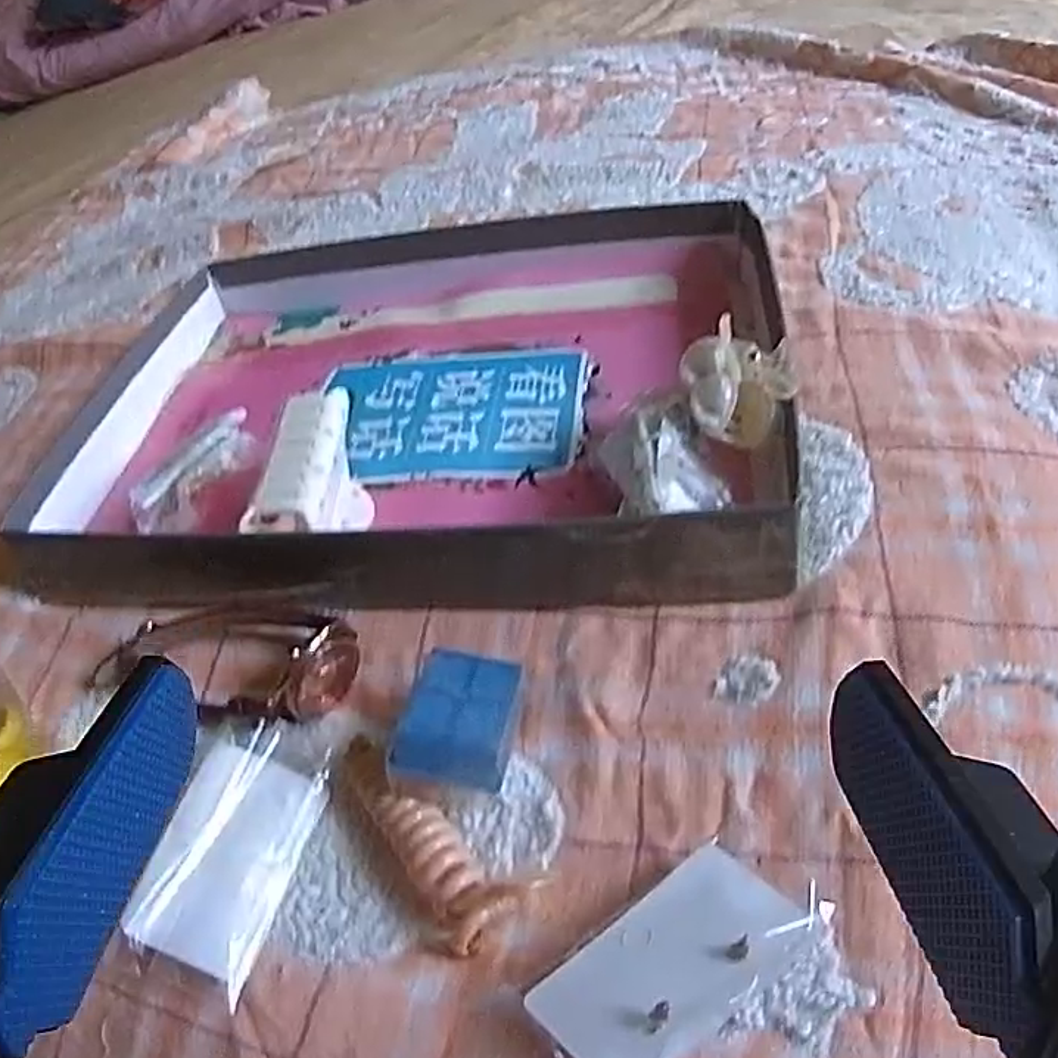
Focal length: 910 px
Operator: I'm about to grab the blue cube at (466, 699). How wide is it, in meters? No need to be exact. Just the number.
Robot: 0.03
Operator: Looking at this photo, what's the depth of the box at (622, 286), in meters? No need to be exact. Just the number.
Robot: 0.45
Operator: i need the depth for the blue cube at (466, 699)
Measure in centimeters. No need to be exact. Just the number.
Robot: 25
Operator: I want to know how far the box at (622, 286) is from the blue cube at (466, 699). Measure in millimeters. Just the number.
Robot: 260
